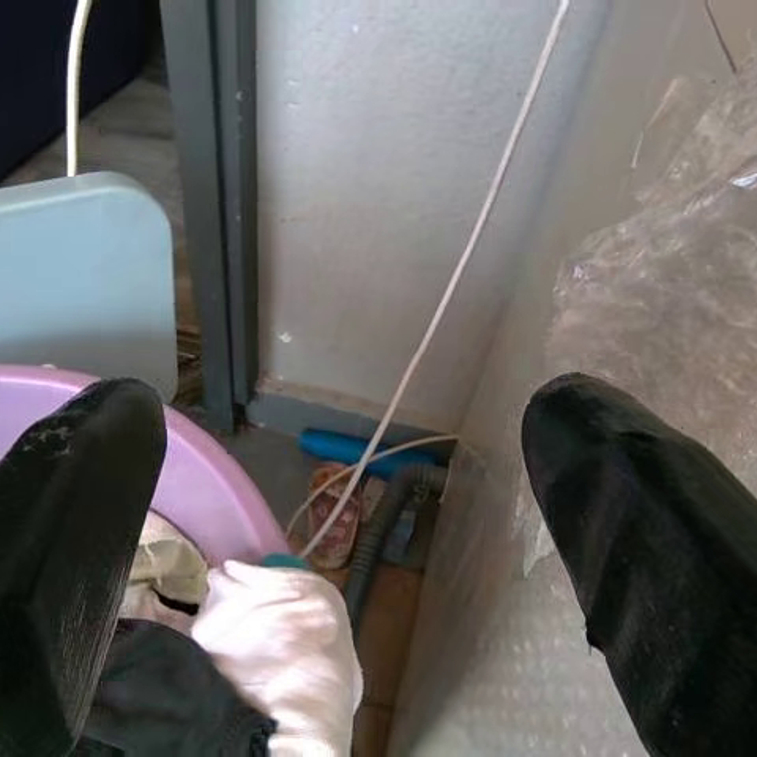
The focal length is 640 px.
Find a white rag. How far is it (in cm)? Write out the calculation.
Position in the image: (273, 626)
Edges: (209, 652), (361, 671)
Apparent size = √((361 - 209)² + (671 - 652)²) = 153 px
Physical size ≈ 6.3 cm
Distance = focal length × physical size / apparent size = 640 × 6.3 / 153 = 26.4 cm
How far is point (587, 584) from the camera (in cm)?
8.5
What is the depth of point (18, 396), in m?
0.34
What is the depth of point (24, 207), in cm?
34.5
